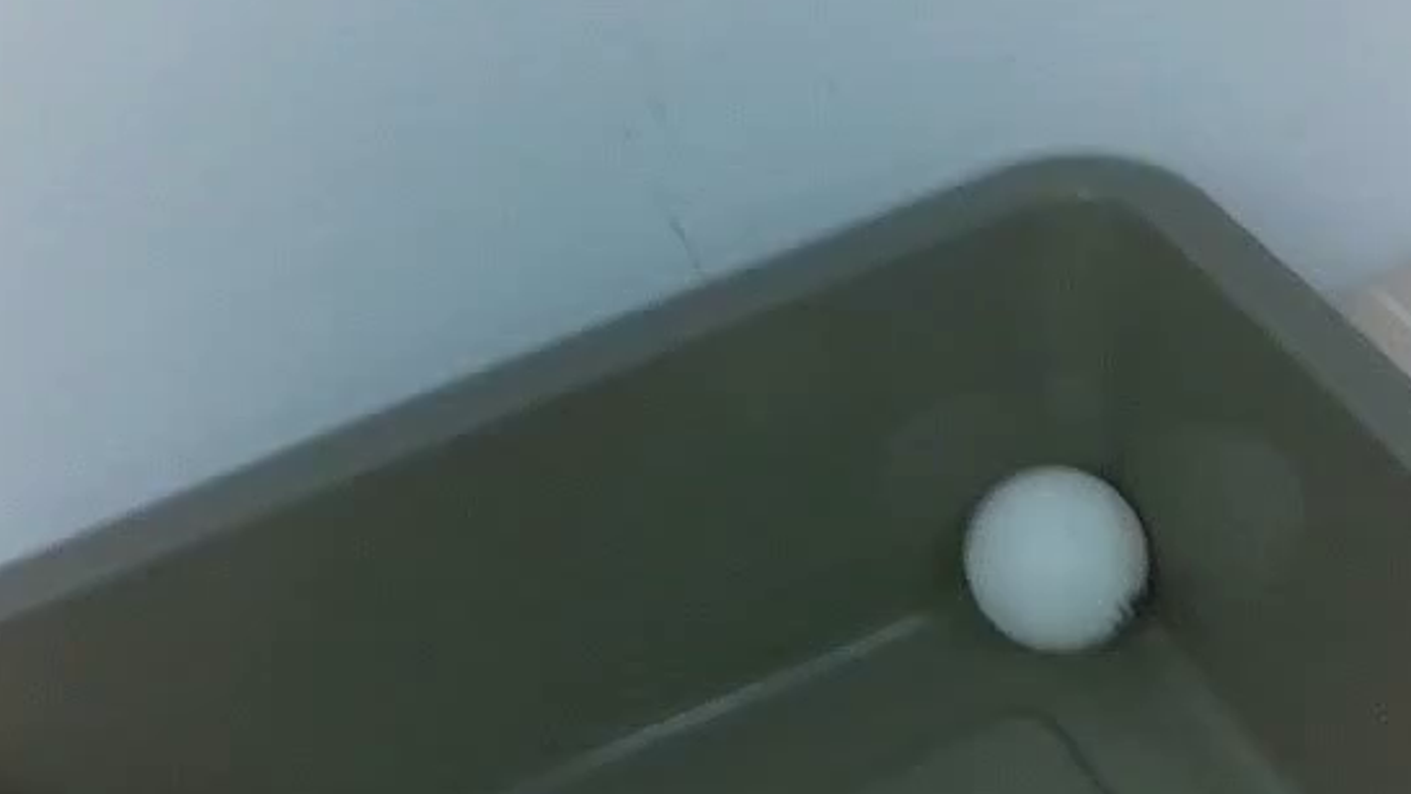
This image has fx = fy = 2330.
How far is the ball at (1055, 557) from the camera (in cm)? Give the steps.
Physical span ~ 4.0 cm
Edge pixels: (1055, 466), (1055, 650)
Apparent span = 650 - 466 = 184 px
Distance from the camera = focal length * physical span / apparent span = 2330 * 4.0 / 184 = 50.7 cm
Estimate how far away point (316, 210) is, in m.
0.453
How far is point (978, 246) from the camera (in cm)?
48.6
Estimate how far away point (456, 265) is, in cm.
47.6
